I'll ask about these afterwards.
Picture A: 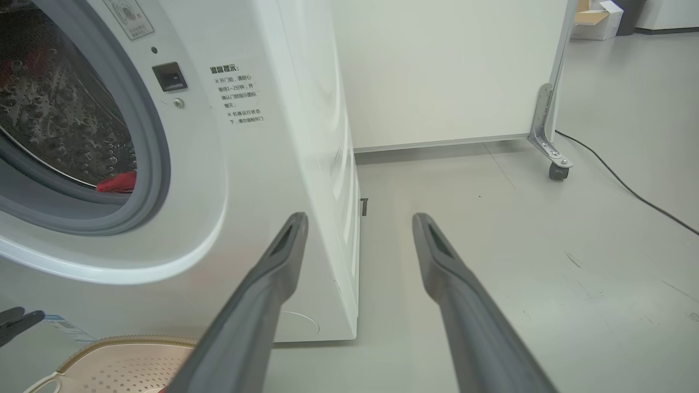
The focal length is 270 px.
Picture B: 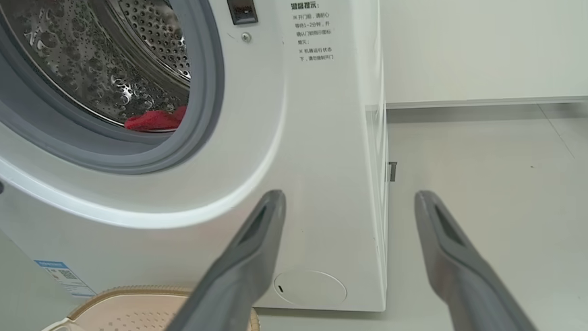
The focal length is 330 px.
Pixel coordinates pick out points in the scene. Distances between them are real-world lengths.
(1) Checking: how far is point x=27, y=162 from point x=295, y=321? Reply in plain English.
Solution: Around 17 in.
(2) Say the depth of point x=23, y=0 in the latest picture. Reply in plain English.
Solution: About 19 in.
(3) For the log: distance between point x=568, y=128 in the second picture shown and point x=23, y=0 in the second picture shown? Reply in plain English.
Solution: Somewhere around 45 in.
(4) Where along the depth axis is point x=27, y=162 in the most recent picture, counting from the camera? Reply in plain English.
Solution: About 18 in from the camera.
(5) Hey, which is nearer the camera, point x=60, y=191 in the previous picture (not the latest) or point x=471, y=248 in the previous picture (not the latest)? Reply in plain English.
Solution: Point x=60, y=191 in the previous picture (not the latest).
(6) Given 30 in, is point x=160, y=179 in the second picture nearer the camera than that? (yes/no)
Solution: Yes
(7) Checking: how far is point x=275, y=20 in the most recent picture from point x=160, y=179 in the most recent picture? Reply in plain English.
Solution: 10 in or so.
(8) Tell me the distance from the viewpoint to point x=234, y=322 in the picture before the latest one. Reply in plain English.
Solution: About 3 in from the camera.
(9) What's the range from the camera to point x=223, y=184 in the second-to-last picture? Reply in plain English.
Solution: Its depth is about 11 in.
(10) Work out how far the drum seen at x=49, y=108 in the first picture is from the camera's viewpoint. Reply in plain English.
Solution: Looks like 18 in.
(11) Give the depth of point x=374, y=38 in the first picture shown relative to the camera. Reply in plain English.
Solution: 27 in or so.
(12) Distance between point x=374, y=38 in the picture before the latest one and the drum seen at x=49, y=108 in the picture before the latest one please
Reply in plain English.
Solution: 27 in
